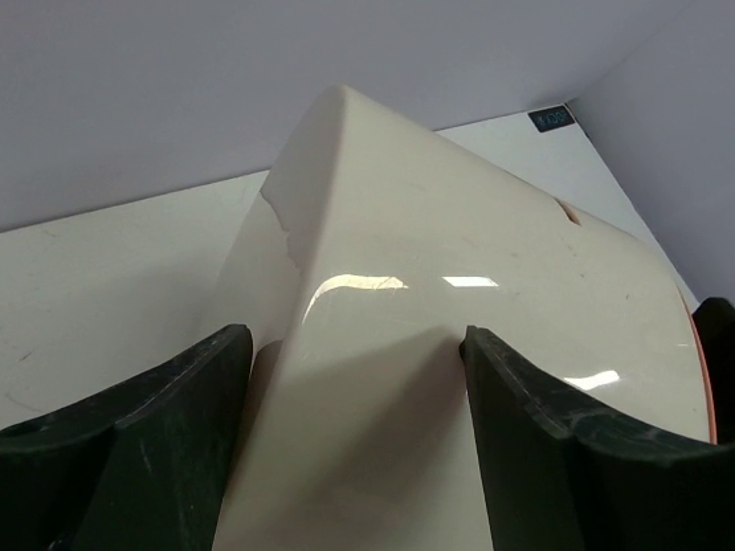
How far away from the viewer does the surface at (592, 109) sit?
Approximately 834 millimeters.
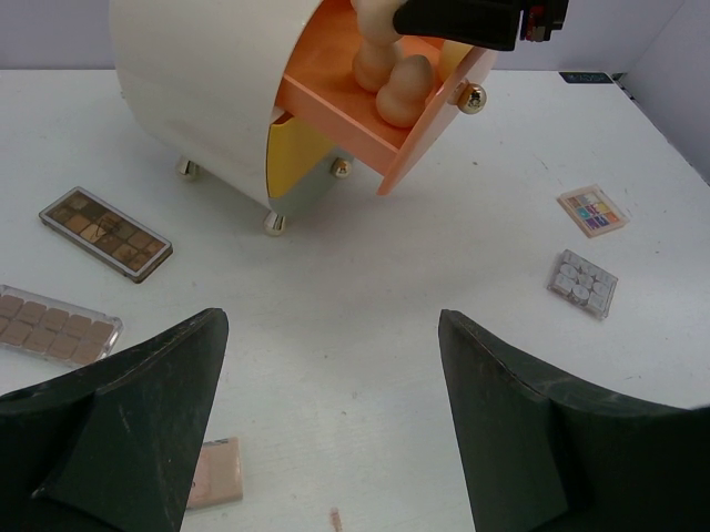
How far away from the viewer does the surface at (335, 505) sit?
Approximately 349 millimeters.
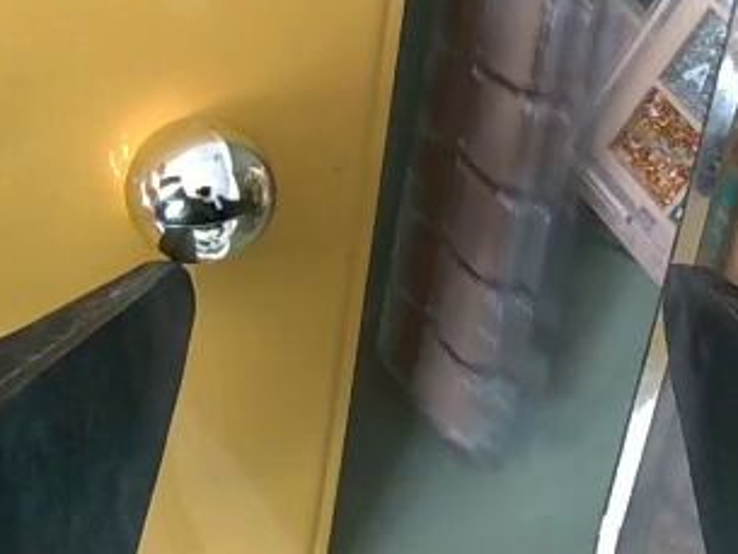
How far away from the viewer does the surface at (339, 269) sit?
Approximately 181 millimeters.
